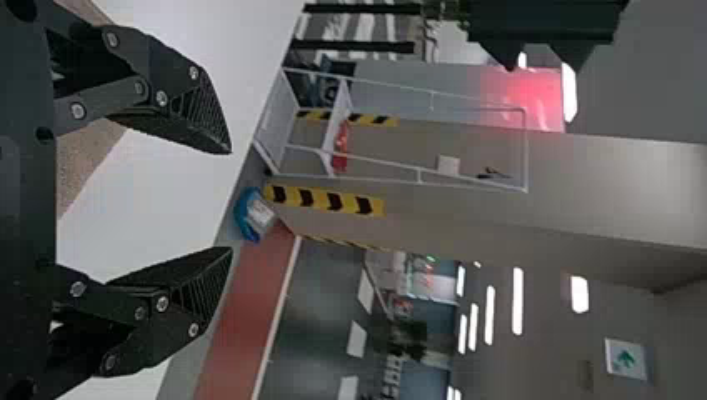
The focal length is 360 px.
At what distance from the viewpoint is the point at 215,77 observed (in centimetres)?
47.0

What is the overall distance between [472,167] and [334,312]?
3.23 metres

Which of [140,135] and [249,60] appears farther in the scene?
[249,60]

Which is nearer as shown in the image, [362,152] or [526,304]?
[362,152]

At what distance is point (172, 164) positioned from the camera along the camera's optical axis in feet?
1.36

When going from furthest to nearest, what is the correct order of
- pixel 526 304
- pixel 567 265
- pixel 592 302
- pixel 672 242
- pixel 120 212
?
pixel 526 304 → pixel 592 302 → pixel 567 265 → pixel 672 242 → pixel 120 212

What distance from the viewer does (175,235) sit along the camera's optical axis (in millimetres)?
435

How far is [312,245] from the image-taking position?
363.2 cm

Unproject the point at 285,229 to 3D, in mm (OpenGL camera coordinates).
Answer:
(-585, -247, -2912)

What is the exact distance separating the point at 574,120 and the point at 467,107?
11.023ft

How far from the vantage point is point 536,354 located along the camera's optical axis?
16.176 feet

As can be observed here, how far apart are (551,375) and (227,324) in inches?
157.48

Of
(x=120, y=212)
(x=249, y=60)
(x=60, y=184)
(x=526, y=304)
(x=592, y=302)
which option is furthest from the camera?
(x=526, y=304)

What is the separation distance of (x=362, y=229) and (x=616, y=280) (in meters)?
1.81

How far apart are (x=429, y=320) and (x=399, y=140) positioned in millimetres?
12364

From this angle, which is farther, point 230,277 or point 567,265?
point 567,265

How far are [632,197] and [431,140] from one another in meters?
1.20

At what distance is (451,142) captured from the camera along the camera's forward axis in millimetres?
2372

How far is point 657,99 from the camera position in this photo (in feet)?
10.74

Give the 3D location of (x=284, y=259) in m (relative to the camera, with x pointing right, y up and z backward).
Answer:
(-0.609, -0.496, -2.958)

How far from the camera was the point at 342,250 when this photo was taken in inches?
192.43

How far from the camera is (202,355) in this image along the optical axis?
194.9 cm

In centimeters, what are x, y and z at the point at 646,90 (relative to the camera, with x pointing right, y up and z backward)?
(278.3, 104.4, -347.4)
